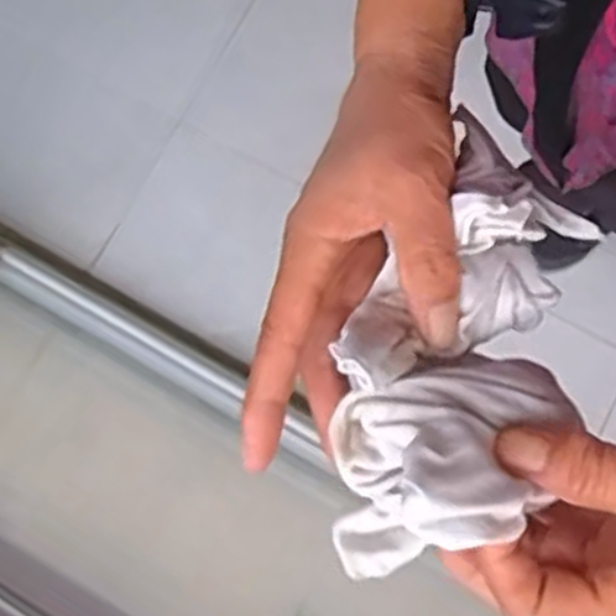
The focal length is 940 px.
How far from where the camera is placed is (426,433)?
0.305m

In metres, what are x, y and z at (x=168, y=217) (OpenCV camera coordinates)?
(-0.225, -0.152, 1.572)

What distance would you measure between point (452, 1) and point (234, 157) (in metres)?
1.240

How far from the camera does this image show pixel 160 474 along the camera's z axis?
1605mm

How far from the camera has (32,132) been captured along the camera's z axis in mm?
1653

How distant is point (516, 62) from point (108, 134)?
1.214 metres

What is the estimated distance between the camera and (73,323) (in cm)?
154.1

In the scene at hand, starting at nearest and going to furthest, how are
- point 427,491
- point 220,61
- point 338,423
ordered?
point 427,491 < point 338,423 < point 220,61

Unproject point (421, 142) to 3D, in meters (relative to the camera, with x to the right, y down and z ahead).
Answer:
(0.042, -0.061, 0.342)

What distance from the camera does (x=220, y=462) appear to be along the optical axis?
1591mm

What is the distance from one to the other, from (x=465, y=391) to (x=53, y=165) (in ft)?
4.648

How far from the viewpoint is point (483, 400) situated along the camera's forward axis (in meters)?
0.323

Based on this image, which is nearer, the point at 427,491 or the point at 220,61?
the point at 427,491

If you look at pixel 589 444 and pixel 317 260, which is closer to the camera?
pixel 589 444

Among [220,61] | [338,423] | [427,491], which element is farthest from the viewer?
[220,61]

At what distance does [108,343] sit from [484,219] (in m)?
1.280

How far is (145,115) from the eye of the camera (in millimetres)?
1665

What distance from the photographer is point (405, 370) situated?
327 mm

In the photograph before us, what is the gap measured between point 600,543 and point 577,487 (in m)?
0.051

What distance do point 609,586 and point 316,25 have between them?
141.6 cm

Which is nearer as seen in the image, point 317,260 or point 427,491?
point 427,491

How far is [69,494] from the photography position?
5.313 ft

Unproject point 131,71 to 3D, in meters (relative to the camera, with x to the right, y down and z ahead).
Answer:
(-0.313, -0.423, 1.681)
